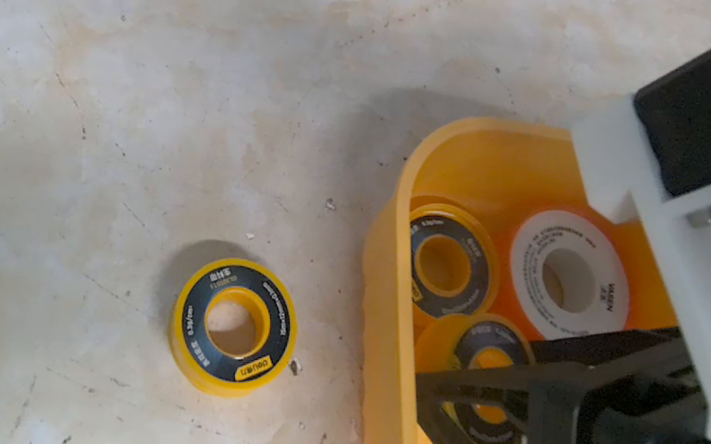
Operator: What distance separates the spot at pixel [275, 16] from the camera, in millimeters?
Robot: 322
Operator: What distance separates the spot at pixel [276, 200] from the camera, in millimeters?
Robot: 287
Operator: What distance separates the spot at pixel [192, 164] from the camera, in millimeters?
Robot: 276
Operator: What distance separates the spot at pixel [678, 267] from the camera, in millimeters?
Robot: 160
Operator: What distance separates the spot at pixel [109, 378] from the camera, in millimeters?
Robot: 232
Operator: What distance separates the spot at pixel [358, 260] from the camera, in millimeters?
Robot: 294
